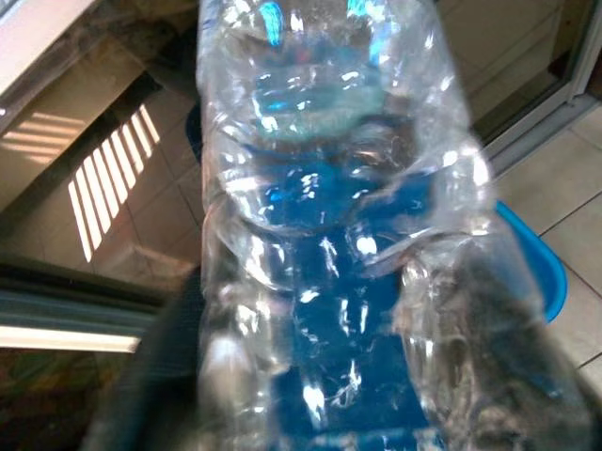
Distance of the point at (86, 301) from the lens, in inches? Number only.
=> 19.5
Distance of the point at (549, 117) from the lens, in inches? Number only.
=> 31.7
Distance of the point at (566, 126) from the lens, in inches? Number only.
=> 31.3
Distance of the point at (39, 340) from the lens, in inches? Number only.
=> 16.7
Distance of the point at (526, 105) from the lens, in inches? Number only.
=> 30.7
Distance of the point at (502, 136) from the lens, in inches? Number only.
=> 31.3
